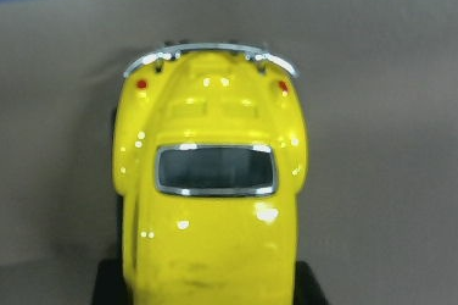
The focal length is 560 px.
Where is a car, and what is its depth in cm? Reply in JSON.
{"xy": [210, 160], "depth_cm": 12.4}
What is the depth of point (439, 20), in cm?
14.6
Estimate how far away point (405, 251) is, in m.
0.17
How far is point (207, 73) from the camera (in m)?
0.13
